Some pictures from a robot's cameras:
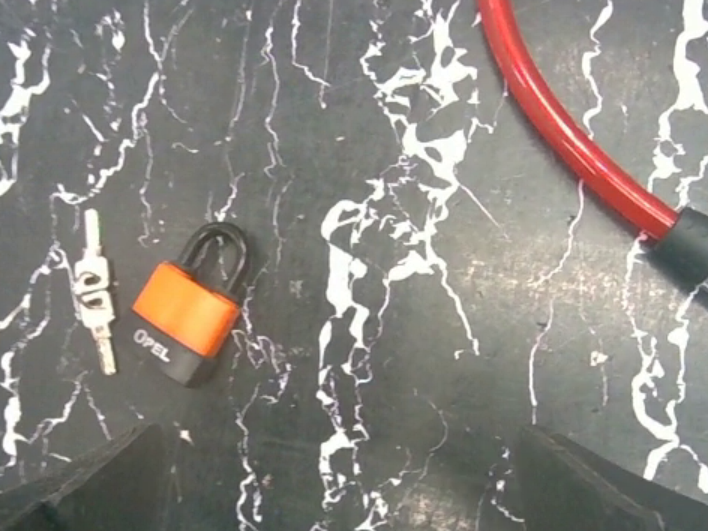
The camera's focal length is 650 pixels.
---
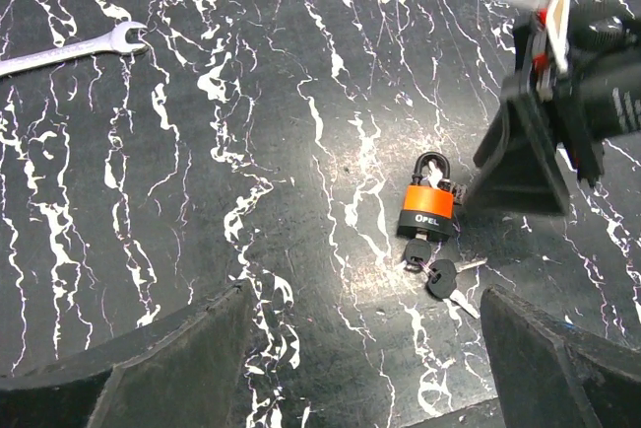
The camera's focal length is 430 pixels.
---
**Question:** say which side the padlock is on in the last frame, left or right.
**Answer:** Right.

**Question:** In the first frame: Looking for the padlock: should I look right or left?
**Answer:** Left.

